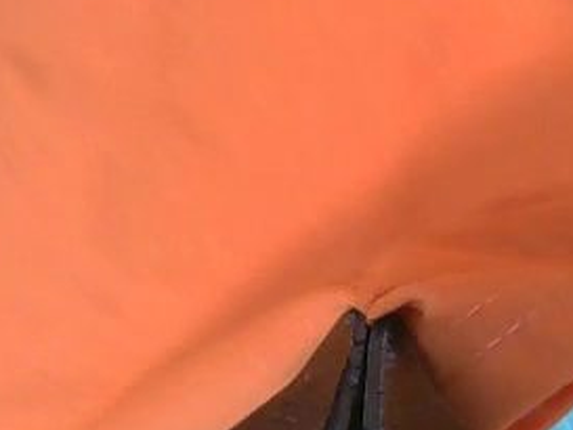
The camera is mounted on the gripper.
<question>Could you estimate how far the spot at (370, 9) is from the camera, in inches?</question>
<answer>7.7 inches</answer>
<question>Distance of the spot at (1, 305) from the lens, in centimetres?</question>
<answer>28.2 centimetres</answer>
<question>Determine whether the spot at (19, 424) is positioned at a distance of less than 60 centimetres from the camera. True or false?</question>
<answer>true</answer>
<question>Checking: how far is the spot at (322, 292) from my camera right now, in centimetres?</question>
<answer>22.8 centimetres</answer>
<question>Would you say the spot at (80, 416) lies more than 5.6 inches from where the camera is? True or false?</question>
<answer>true</answer>
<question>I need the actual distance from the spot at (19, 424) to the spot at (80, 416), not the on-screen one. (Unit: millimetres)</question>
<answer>28 millimetres</answer>
